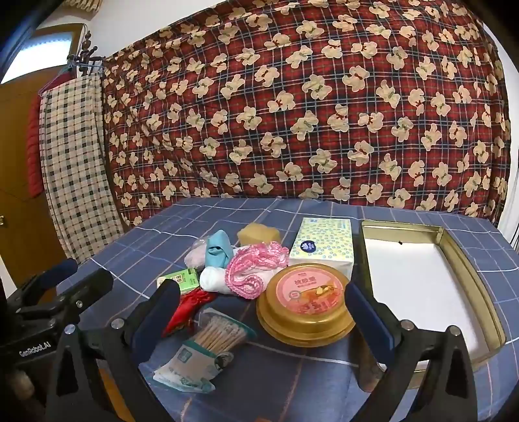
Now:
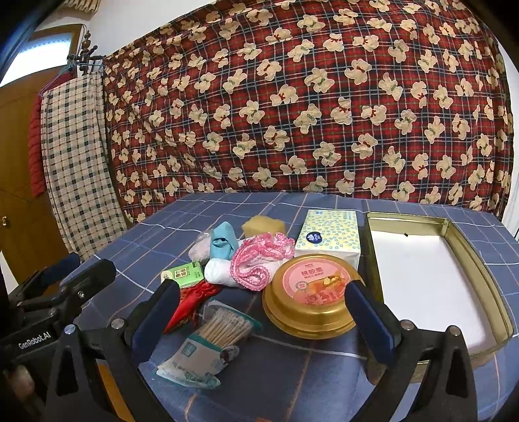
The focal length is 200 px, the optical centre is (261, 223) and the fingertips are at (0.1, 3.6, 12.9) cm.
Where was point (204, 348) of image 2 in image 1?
[200, 354]
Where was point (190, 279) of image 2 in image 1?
[186, 285]
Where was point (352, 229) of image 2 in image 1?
[346, 238]
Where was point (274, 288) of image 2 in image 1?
[268, 297]
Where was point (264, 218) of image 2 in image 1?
[259, 226]
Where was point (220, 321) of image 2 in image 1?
[215, 328]
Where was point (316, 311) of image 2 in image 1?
[308, 320]
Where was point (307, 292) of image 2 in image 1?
[300, 302]
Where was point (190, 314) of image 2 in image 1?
[185, 320]
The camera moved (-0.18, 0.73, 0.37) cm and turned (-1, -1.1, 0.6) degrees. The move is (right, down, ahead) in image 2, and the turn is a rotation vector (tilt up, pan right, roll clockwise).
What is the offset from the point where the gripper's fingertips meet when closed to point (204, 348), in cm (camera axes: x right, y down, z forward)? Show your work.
Same point in image 1: (200, 354)
Lens distortion: too large to triangulate
Estimated depth ≈ 15.4 cm
Right of the camera ≈ -5.3 cm
Down from the camera ≈ 11.5 cm
Offset = (right, down, depth) - fingertips = (-5.3, 11.5, 15.4) - (0.1, 3.6, 12.9) = (-5.4, 7.9, 2.5) cm
Between the fingers? no
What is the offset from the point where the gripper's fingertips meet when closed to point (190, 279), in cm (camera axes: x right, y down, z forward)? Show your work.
Same point in image 1: (186, 285)
Lens distortion: small
Without the rotation = (186, 285) rotated by (1, 1.1, -0.6) degrees = (191, 282)
Disparity in y = 282 - 279 = 3 px, too small to triangulate
Estimated depth ≈ 26.3 cm
Right of the camera ≈ -10.1 cm
Down from the camera ≈ 7.9 cm
Offset = (right, down, depth) - fingertips = (-10.1, 7.9, 26.3) - (0.1, 3.6, 12.9) = (-10.2, 4.3, 13.4) cm
Between the fingers? no
